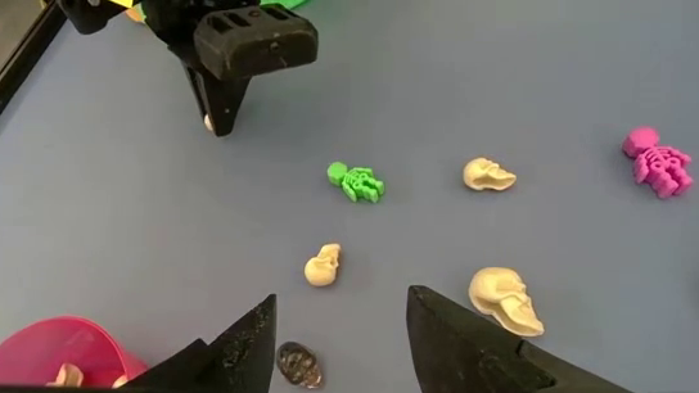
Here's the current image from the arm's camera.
- teleop here, will the green skeleton at (357, 183) fit between the pads at 9 millimeters open?
A) No
B) Yes
- A
- What's the overall length of the green skeleton at (357, 183)?
A) 51 millimeters
B) 32 millimeters
C) 13 millimeters
D) 20 millimeters
- B
- closer one? the dark skull at (300, 366) / the green skeleton at (357, 183)
A) the dark skull
B) the green skeleton
- A
- the depth at the pink skeleton at (657, 162)?
A) 290 millimeters
B) 119 millimeters
C) 186 millimeters
D) 76 millimeters
- C
- How far is the pink skeleton at (657, 162) to the green skeleton at (357, 183)?
A) 90 millimeters
B) 137 millimeters
C) 60 millimeters
- B
